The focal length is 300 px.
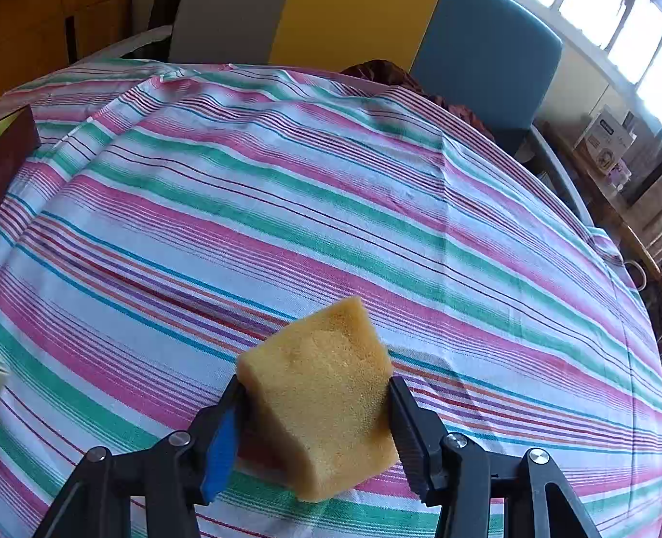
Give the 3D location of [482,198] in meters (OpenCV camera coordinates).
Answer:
(0.149, -0.073, 0.262)

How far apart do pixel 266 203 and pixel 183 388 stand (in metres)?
0.120

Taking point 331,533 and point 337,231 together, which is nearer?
point 331,533

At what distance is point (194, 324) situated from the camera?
0.420 feet

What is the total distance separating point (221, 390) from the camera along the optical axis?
11.5 centimetres

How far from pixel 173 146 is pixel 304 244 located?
0.444 ft

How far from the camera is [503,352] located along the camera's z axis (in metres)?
0.168

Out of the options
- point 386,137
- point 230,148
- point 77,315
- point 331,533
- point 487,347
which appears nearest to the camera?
point 331,533

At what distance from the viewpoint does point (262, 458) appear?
0.334ft

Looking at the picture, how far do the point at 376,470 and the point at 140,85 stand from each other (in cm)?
39.9

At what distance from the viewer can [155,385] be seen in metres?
0.106

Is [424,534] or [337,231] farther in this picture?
[337,231]

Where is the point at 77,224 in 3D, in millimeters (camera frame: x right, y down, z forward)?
(-158, -35, 135)

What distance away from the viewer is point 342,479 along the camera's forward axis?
8.7 centimetres

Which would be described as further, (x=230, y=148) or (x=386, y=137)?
(x=386, y=137)

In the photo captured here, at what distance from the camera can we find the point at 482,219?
24.3cm

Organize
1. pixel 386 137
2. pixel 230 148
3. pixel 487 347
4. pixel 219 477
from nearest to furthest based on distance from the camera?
1. pixel 219 477
2. pixel 487 347
3. pixel 230 148
4. pixel 386 137

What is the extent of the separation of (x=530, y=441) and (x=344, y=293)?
0.514 feet

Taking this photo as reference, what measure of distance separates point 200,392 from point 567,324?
0.293 metres

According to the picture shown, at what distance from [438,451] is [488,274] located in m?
0.171

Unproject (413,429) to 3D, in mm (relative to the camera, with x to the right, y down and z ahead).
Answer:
(26, 49, 80)

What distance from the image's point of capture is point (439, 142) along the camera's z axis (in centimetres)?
28.0

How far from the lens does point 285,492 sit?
0.314 ft
